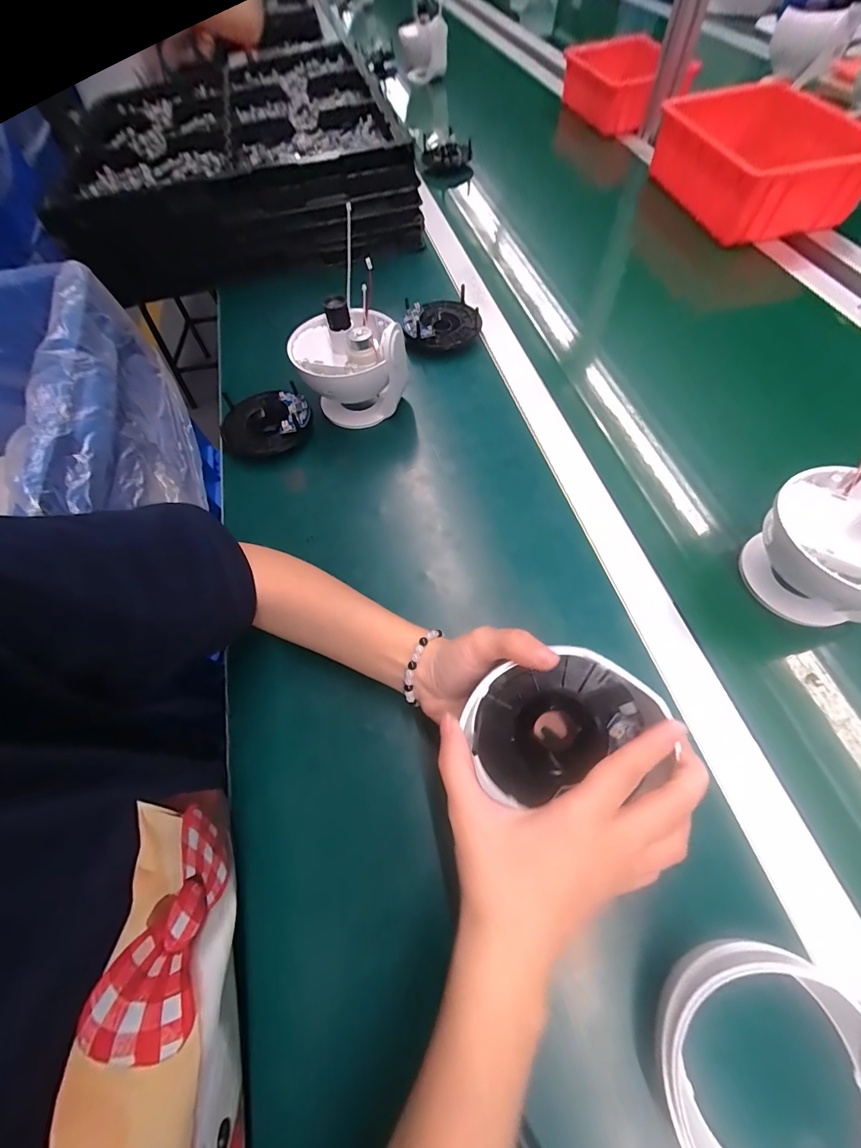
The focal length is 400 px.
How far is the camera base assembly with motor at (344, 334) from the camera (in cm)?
44.7
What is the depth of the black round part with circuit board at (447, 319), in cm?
52.7
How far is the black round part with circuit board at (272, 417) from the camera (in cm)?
46.3
